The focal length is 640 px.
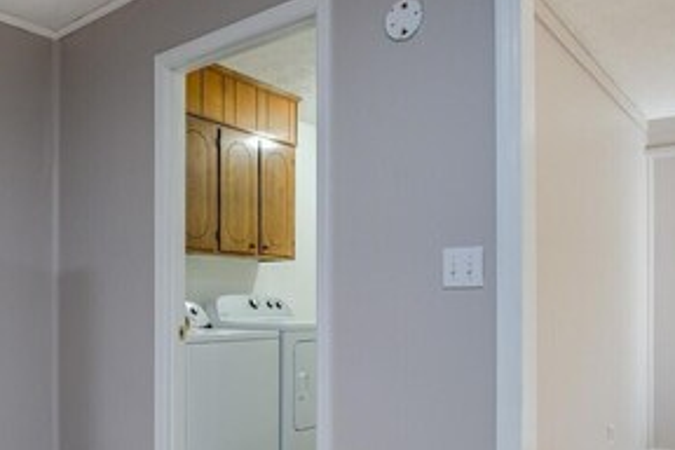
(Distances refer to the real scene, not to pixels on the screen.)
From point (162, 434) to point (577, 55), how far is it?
2647mm

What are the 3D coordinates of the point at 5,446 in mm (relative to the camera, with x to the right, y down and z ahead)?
(-1595, 1058, 2749)

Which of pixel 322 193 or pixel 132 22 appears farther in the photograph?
pixel 132 22

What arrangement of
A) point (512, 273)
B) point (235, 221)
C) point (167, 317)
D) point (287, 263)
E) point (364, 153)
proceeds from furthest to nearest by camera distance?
point (287, 263)
point (235, 221)
point (167, 317)
point (364, 153)
point (512, 273)

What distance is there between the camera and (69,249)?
306cm

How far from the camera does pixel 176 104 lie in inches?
109

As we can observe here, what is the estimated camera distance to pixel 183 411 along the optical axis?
2.67 meters

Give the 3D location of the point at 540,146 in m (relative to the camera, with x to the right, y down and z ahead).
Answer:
(0.77, -0.28, 2.82)

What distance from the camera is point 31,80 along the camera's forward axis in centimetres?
312

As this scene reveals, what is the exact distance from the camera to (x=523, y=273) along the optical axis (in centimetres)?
185

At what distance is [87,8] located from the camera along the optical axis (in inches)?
120

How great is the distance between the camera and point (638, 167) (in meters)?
4.86

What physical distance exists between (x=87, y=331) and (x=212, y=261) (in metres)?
1.24

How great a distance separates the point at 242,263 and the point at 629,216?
8.05ft

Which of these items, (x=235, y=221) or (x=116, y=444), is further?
(x=235, y=221)

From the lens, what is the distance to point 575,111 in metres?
3.43

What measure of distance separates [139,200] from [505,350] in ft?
5.52

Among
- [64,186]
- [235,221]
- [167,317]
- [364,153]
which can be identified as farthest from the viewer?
[235,221]

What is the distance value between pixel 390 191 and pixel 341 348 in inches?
20.8

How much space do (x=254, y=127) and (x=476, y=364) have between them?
2478 millimetres

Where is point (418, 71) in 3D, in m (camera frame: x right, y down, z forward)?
(0.22, -0.44, 2.10)

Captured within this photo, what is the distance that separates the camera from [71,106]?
10.3 ft
